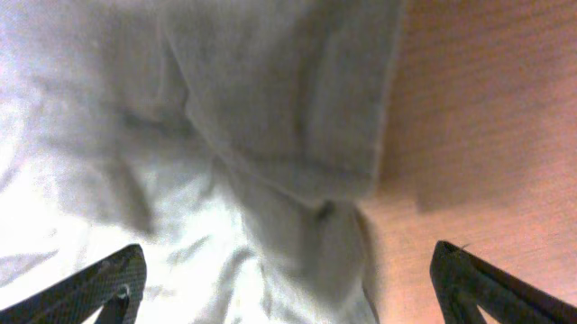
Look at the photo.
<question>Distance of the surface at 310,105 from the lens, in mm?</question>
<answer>About 100 millimeters from the camera.</answer>
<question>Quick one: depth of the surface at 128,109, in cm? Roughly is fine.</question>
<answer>Around 10 centimeters.</answer>
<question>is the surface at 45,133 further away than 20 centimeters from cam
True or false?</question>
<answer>false</answer>
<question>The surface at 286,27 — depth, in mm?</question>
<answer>92 millimeters from the camera.</answer>
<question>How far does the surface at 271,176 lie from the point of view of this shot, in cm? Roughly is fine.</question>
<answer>Close to 11 centimeters.</answer>
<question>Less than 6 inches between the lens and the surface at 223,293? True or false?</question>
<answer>true</answer>
